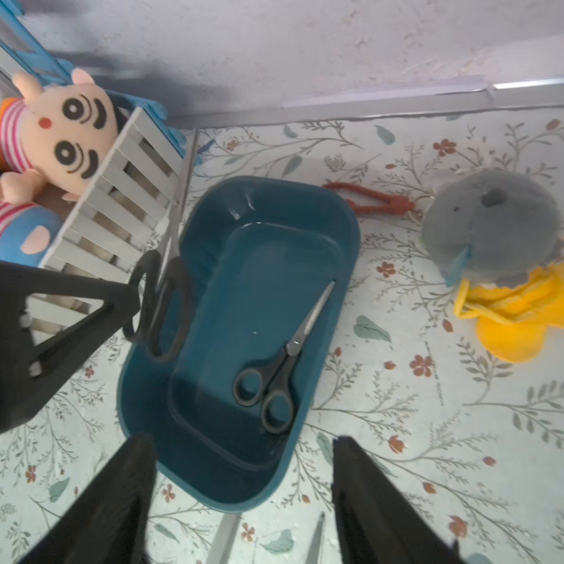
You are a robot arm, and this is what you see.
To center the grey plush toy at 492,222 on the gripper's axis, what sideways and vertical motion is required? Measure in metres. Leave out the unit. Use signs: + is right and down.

0.160, -0.027

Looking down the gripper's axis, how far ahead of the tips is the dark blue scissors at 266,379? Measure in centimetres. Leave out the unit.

16.0

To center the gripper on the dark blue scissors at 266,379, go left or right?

right

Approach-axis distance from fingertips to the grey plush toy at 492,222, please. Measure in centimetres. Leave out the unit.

13.3

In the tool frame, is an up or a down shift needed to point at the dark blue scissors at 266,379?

down

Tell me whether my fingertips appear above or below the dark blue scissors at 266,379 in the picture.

below

